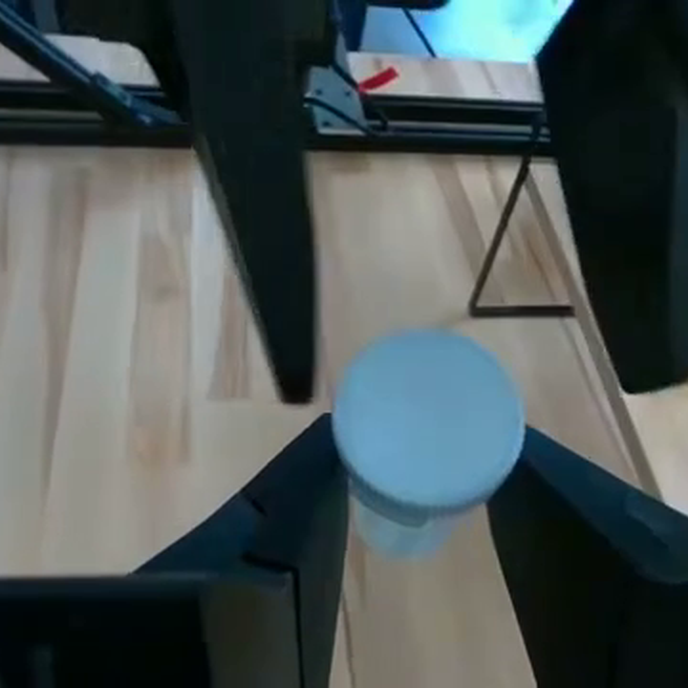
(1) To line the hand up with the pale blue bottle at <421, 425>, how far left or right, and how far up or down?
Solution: 0.4 cm to the left; 1.5 cm up
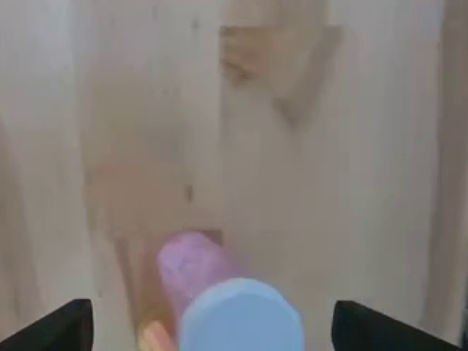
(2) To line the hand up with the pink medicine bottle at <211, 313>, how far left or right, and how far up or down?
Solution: 0.3 cm to the left; 1.1 cm up
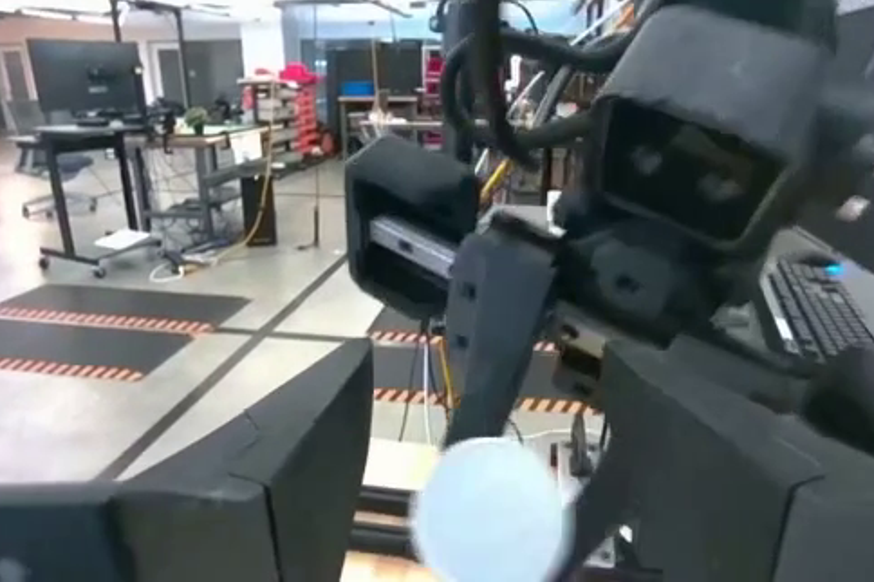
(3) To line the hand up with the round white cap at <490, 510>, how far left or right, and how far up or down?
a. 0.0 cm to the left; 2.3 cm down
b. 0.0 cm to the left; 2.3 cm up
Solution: a. 0.0 cm to the left; 2.3 cm down
